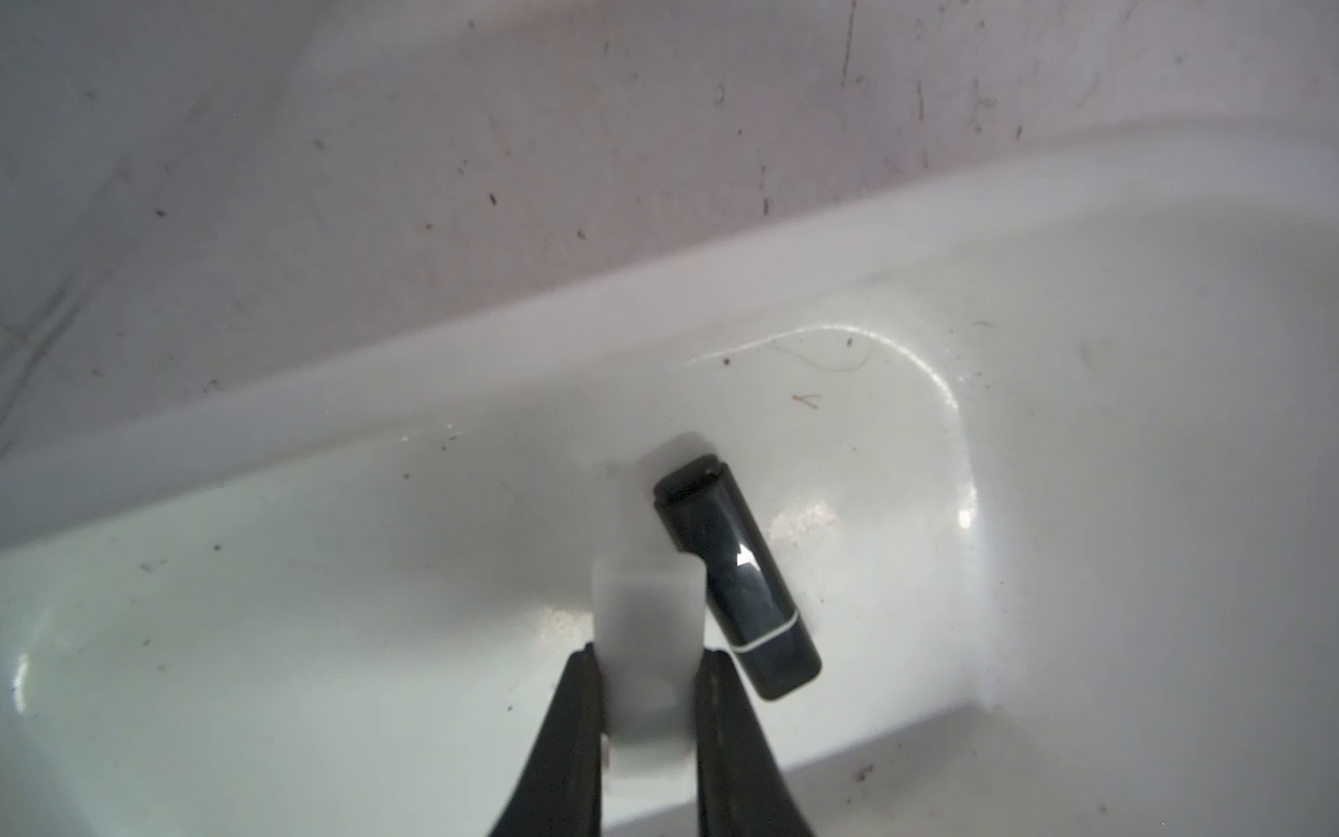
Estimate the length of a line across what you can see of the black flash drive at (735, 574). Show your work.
True size ~ 5.8 cm
Edge pixels: (682, 467), (793, 690)
Size in the image = sqrt((793 - 682)**2 + (690 - 467)**2) = 249 px
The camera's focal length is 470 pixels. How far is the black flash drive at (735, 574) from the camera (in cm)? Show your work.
Distance = focal length * true size / size in the image = 470 * 5.8 / 249 = 10.9 cm
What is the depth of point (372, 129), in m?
0.09
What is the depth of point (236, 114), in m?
0.09
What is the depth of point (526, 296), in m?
0.10
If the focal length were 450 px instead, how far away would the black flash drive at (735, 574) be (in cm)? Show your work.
Distance = focal length * true size / size in the image = 450 * 5.8 / 249 = 10.5 cm
